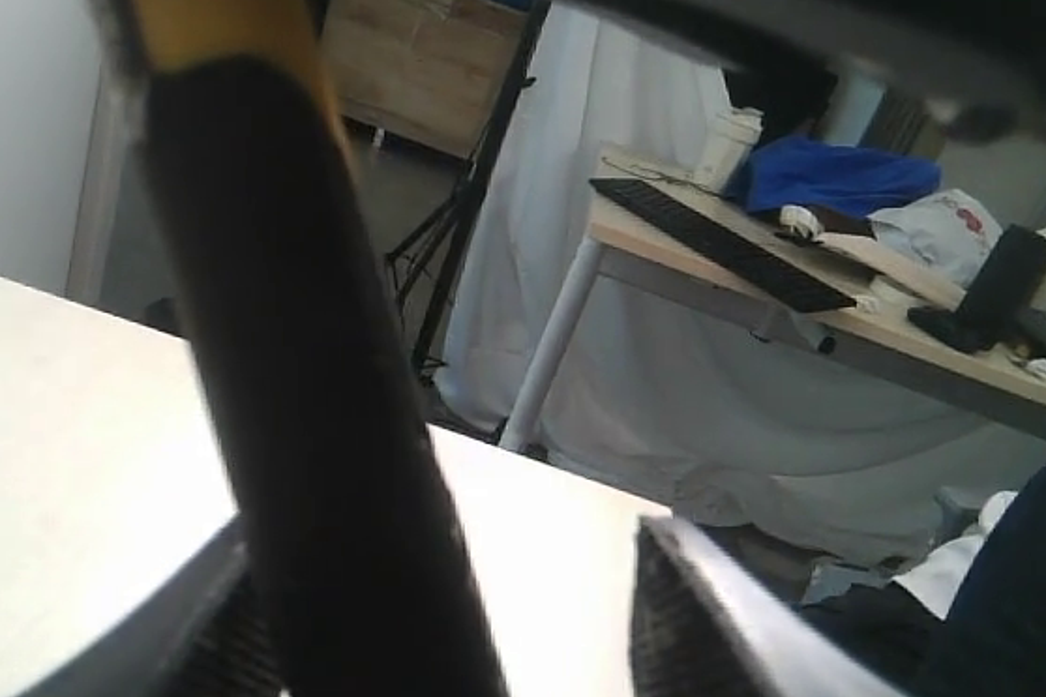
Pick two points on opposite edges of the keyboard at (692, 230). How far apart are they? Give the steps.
Actual span ≈ 40.5 cm
Edges: (599, 178), (833, 309)
Span in the image = √((833 − 599)² + (309 − 178)²) = 268 px
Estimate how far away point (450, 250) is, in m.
2.06
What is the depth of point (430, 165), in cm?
365.8
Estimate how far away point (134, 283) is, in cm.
204.5
